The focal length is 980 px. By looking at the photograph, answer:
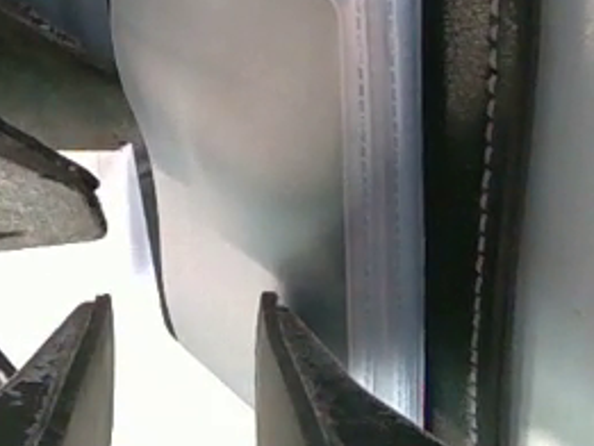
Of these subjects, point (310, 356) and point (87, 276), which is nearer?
point (310, 356)

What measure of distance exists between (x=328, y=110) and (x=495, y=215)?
2.4 cm

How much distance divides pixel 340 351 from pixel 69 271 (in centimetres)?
14.0

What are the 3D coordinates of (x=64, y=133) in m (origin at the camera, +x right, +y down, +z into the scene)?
(-0.043, -0.016, 0.176)

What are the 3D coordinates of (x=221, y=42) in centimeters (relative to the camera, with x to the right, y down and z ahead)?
(-1.1, -2.5, 13.3)

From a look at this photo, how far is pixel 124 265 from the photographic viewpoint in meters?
0.229

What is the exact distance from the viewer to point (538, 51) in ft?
0.349

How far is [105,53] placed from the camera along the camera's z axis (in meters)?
0.168

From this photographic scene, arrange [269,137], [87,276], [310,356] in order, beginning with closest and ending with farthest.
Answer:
1. [310,356]
2. [269,137]
3. [87,276]

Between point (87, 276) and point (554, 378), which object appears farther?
point (87, 276)

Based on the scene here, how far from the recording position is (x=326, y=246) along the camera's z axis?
136 mm

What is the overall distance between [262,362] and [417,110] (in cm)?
3.9

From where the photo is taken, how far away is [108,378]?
124 mm

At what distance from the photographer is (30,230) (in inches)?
6.25

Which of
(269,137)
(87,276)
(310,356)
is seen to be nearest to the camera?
(310,356)

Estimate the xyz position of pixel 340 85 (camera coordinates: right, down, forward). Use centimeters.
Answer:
(0.5, -1.7, 11.9)

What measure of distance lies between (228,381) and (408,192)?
0.234 ft

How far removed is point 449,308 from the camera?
129 mm

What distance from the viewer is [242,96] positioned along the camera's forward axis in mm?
136

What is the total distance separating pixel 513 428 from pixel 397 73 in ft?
0.181

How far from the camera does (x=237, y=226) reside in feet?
0.504
